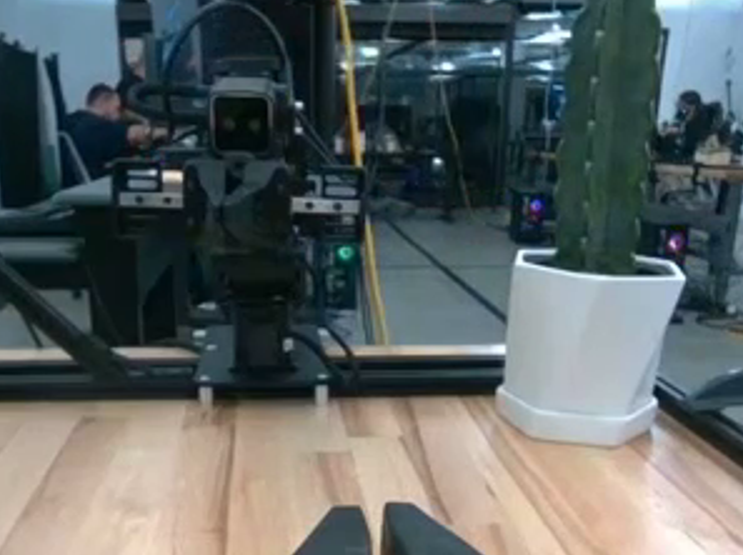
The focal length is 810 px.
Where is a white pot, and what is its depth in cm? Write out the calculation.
Pixel: (586, 328)
Endpoints: (577, 441), (599, 275)
Apparent size = √((599 - 577)² + (441 - 275)²) = 167 px
Physical size ≈ 13.5 cm
Depth = focal length · physical size / apparent size = 810 · 13.5 / 167 = 65.5 cm
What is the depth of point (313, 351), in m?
0.78
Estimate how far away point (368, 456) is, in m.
0.64
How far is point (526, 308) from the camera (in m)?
0.66
